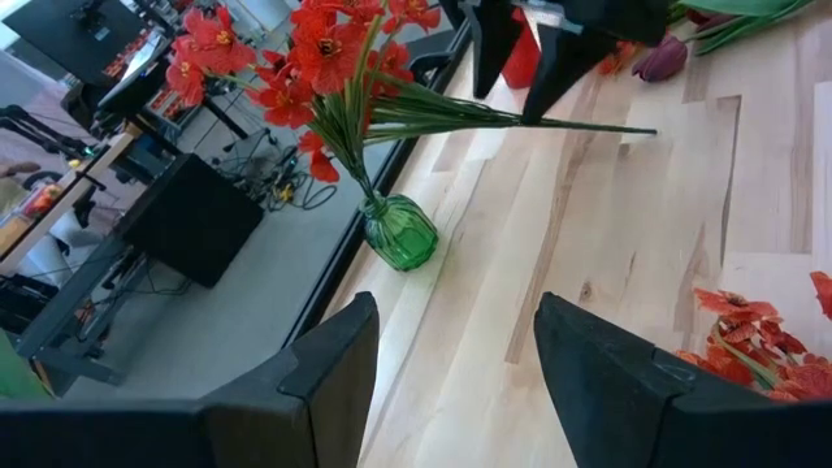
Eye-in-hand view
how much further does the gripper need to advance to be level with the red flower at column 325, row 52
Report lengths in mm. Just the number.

165

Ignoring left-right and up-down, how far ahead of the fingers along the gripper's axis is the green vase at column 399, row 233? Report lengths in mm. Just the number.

289

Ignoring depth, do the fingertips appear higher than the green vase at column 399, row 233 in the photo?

no

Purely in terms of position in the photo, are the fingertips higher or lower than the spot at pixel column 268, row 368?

higher

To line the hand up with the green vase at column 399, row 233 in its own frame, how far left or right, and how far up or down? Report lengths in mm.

left: 31, then down: 80

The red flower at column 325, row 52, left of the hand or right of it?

left

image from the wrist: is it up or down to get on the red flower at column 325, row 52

up

